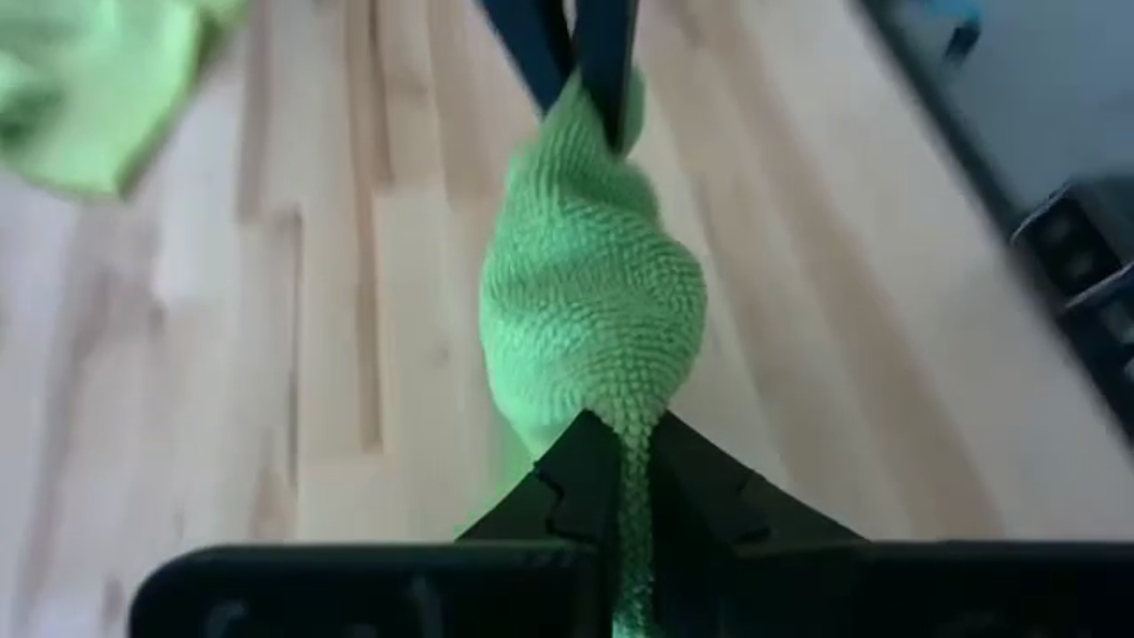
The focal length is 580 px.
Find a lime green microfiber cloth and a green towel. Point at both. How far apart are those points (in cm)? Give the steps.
Lime green microfiber cloth: at (100, 55), depth: about 40.7 cm
Green towel: at (592, 284), depth: about 10.1 cm
Offset in the image plane: about 38.9 cm
Depth offset = 40.7 - 10.1 = 30.6 cm
Straight-line distance = sqrt(offset in the image plane^2 + depth offset^2) = sqrt(38.9^2 + 30.6^2) = 49.5 cm
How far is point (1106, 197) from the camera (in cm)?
23.1
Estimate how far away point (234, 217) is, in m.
0.342
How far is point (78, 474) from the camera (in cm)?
28.2
